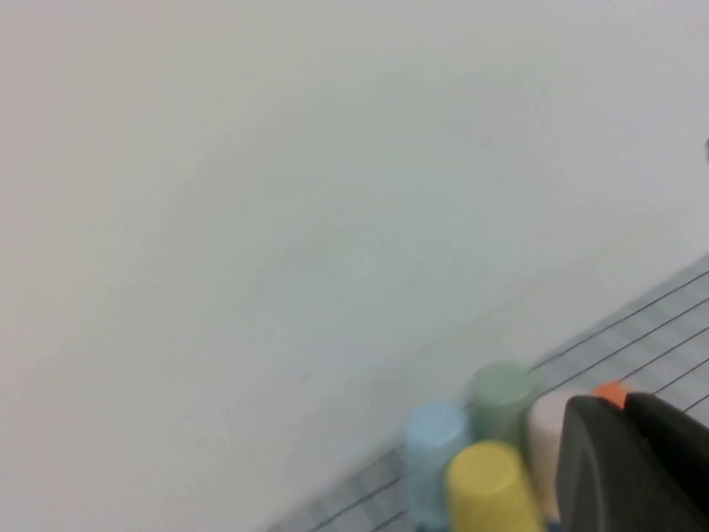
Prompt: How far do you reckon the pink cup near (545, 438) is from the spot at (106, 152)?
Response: Around 43.2 cm.

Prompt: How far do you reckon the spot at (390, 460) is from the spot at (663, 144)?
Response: Around 52.0 cm.

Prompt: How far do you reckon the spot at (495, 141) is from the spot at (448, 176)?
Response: Around 6.8 cm.

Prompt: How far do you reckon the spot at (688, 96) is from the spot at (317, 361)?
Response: Around 56.7 cm.

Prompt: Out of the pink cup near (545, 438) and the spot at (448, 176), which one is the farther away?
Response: The spot at (448, 176).

